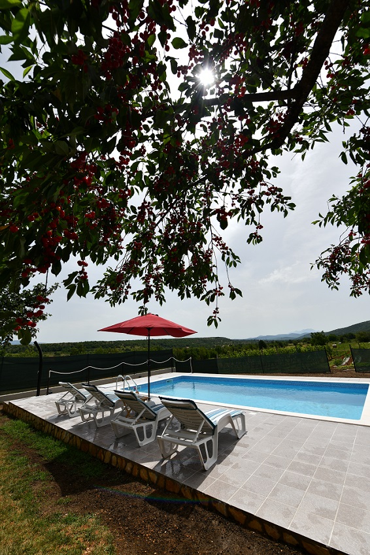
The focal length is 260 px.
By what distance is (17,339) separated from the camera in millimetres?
1211

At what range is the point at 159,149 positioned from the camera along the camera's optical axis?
2.58m

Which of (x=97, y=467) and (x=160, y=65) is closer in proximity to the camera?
(x=160, y=65)

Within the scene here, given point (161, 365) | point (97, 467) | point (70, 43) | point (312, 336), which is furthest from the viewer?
point (312, 336)

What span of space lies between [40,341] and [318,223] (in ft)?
31.7

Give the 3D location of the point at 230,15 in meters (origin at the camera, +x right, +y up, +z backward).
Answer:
(0.41, 2.34, -2.29)

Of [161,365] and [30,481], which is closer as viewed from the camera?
[30,481]

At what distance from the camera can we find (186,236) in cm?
359

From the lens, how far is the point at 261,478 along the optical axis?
3.70 meters

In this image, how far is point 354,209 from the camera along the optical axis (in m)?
2.58

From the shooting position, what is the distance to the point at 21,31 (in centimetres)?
95

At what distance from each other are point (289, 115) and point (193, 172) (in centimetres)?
115

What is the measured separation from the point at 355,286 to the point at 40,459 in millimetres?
8132

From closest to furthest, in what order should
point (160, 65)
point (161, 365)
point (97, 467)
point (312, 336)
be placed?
1. point (160, 65)
2. point (97, 467)
3. point (161, 365)
4. point (312, 336)

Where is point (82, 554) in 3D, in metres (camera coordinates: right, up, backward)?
(-1.07, -2.90, -2.69)

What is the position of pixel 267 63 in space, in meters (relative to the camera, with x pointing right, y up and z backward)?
(0.84, 2.18, -2.62)

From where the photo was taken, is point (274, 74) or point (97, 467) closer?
point (274, 74)

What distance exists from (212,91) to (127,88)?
1.12 meters

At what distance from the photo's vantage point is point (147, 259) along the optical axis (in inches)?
169

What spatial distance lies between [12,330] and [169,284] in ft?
7.72

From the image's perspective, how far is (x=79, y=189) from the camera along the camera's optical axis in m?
2.04

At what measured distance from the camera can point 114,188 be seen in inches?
111

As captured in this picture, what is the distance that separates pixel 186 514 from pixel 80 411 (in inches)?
173
